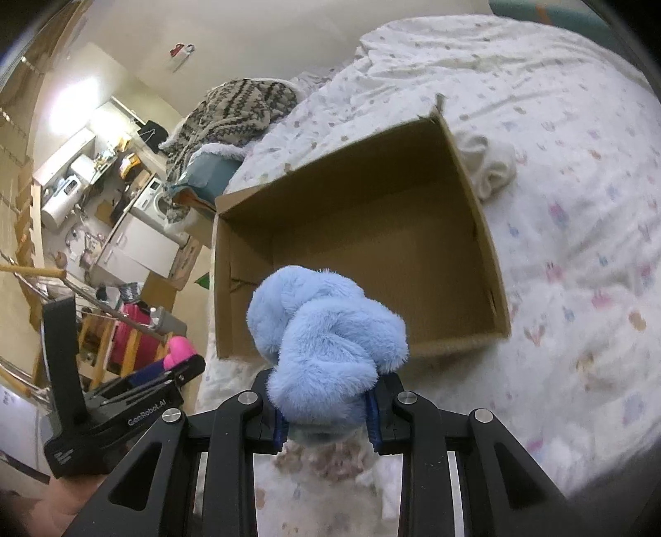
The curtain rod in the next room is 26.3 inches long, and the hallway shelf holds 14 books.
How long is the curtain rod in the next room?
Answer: 26.3 inches
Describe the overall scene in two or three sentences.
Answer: A black gripper holds a fluffy light blue item in front of an open, empty cardboard box on a bed with patterned white bedding. To the left, wooden and metal railings look down on a cluttered room with white appliances below. Another black gripper device is held up by a hand at the lower left.
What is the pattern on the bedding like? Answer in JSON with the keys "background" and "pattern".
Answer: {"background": "white", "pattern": "small scattered motifs in soft colours such as pink, purple and tan"}
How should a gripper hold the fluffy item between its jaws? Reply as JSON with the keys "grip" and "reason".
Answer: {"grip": "gentle but secure, with a good amount of material between the jaws", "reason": "it is soft and squashy, so a shallow pinch could let it slip"}
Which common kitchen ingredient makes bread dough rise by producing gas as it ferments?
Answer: Yeast
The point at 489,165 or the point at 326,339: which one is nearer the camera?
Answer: point at 326,339
